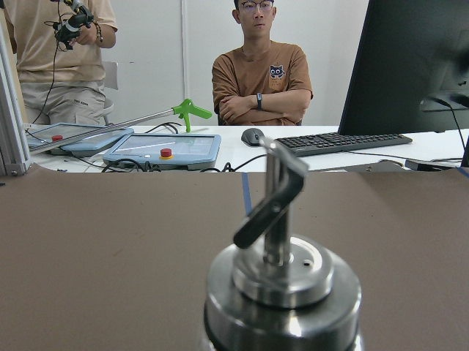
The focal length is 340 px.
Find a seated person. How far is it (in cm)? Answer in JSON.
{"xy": [261, 81], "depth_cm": 150.4}
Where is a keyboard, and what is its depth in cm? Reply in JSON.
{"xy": [345, 141], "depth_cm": 107.1}
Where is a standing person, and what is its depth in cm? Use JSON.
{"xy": [61, 58], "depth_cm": 150.0}
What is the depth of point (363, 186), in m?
0.57
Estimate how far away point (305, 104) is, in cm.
151.5
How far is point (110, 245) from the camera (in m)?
0.41
